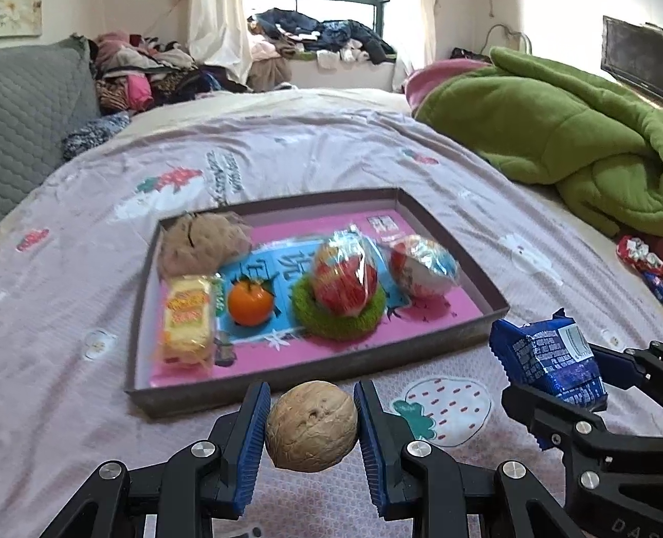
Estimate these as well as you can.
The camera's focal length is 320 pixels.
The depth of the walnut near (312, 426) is 3.5 inches.
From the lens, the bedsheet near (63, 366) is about 7.4 inches away.
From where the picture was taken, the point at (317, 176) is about 18.9 inches away.
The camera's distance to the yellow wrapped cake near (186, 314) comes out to 8.7 inches.
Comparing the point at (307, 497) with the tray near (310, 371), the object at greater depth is the tray near (310, 371).
